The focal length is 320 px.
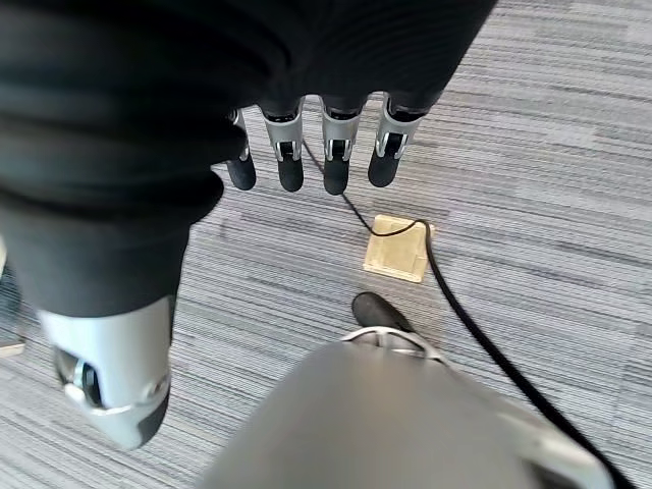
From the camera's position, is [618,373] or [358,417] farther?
[618,373]

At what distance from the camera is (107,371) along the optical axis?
0.066 m

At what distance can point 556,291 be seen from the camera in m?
0.516

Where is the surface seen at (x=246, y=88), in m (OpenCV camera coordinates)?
(-0.012, -0.032, 0.060)

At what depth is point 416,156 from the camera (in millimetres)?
560

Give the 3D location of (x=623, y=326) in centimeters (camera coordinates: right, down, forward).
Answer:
(48.0, 10.2, 49.3)

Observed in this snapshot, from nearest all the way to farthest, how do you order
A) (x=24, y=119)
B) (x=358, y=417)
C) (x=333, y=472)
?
1. (x=24, y=119)
2. (x=333, y=472)
3. (x=358, y=417)

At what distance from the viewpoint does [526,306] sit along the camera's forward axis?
0.523m

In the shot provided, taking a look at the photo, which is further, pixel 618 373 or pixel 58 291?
pixel 618 373

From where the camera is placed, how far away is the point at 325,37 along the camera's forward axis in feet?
0.205

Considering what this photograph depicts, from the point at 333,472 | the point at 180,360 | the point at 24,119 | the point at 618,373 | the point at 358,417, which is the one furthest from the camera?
the point at 180,360

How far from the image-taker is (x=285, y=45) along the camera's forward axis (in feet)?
0.197

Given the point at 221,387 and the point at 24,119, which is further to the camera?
the point at 221,387

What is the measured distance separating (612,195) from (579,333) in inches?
8.77

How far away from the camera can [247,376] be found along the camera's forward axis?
0.614m

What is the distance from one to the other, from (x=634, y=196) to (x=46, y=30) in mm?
706

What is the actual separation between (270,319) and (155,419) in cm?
53.1

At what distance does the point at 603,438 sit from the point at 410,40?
0.674 meters

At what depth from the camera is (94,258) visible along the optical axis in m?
0.055

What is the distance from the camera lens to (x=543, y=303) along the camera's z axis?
0.519 metres

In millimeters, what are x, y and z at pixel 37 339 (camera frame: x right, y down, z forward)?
(-653, 191, 771)

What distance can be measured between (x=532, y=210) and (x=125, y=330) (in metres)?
0.615

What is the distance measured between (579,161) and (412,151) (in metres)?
0.257
